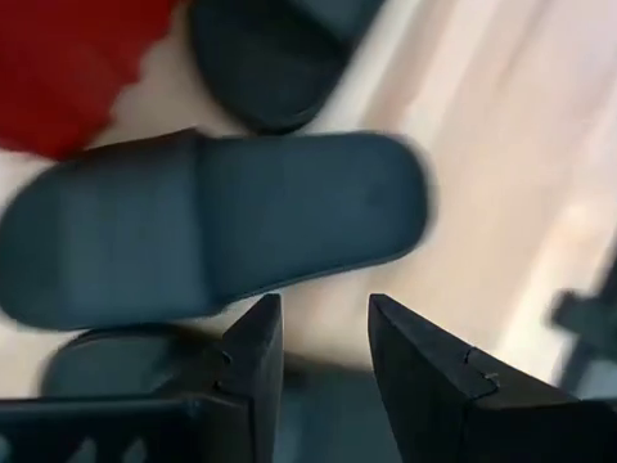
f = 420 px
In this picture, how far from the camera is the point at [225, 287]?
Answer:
216 millimetres.
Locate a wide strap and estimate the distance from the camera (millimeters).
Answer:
[136, 232], 186 millimetres
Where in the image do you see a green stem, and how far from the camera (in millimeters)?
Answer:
Not found.
